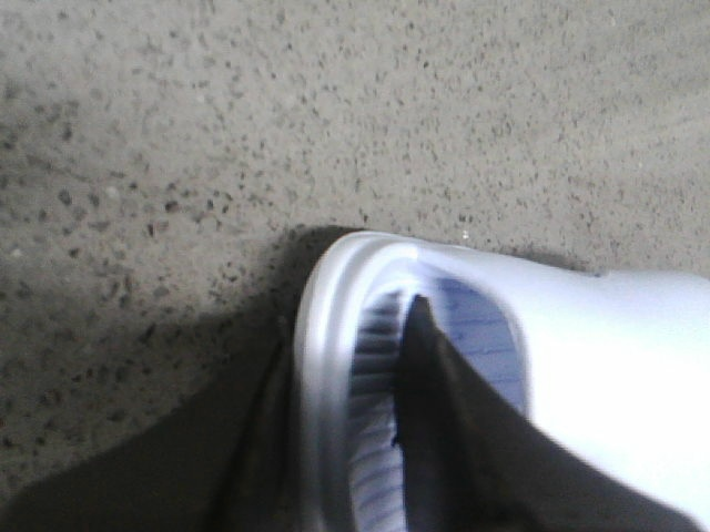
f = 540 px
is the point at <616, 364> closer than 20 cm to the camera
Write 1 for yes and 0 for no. 1
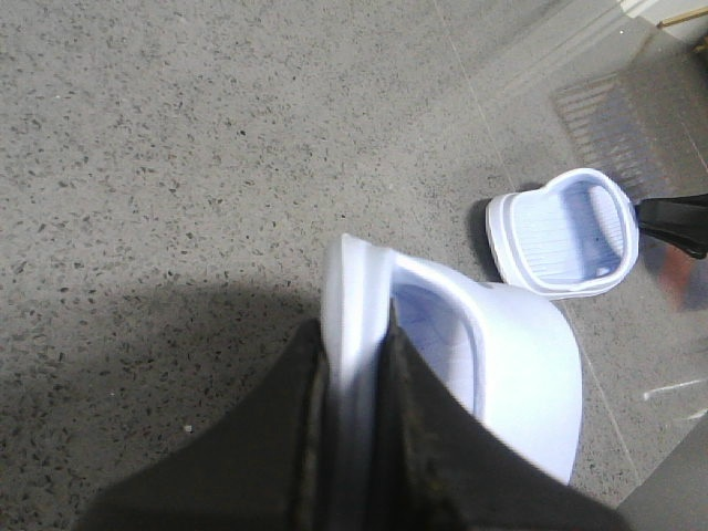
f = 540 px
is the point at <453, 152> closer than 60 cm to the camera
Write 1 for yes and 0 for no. 1
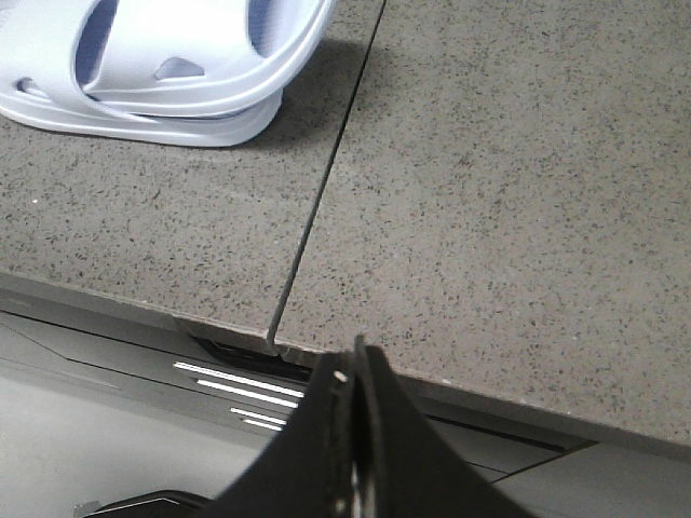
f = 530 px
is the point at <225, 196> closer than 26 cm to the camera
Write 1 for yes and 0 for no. 0
